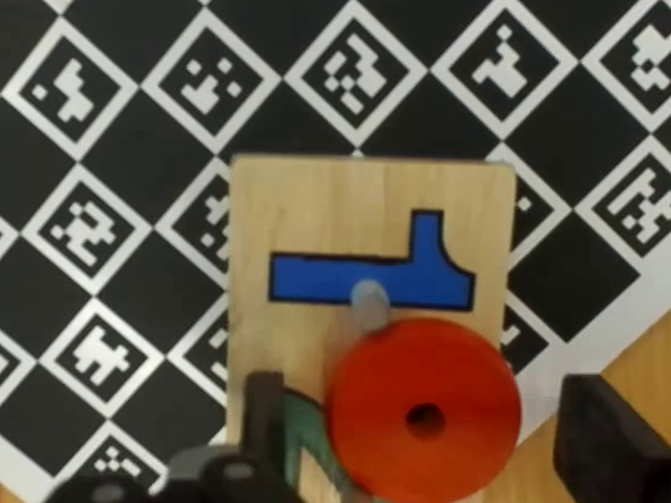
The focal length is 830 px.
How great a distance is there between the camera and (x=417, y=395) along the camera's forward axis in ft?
0.506

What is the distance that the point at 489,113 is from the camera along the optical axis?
0.166 meters

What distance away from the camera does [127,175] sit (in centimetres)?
16.7

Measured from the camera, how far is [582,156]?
167mm

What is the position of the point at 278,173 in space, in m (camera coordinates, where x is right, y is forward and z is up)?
(-0.011, 0.153, 0.014)

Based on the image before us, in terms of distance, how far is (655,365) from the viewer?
0.631 ft

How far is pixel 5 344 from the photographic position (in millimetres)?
175

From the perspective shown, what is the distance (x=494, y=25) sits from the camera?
16.2 cm

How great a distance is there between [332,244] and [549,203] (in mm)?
45

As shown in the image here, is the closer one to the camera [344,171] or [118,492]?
[118,492]

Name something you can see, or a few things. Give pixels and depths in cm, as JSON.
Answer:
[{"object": "wooden peg board", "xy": [273, 201], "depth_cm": 15.4}, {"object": "orange disc", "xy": [424, 410], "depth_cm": 15.9}]

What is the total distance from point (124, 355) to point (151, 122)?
1.96 inches

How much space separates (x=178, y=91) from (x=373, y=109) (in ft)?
0.126

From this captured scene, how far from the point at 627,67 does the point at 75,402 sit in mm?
132

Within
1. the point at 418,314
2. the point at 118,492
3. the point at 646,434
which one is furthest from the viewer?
the point at 418,314

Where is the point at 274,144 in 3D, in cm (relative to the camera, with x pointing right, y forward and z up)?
(-1.2, 16.6, 2.1)

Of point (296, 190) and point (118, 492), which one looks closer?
point (118, 492)

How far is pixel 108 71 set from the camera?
16.3 cm
